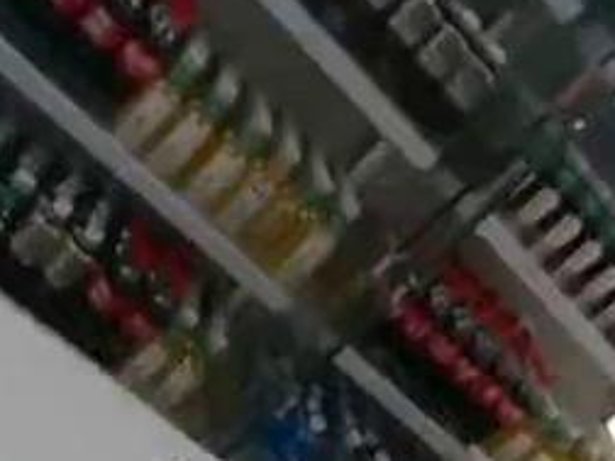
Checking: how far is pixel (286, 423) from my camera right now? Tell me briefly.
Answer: Roughly 1.53m.
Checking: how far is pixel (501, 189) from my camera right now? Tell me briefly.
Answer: Roughly 1.31m.
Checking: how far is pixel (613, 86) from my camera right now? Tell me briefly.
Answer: Roughly 1.28m.
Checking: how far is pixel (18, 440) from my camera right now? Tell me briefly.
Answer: Roughly 0.48m.
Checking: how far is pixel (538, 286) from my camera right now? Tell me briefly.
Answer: Roughly 1.52m.
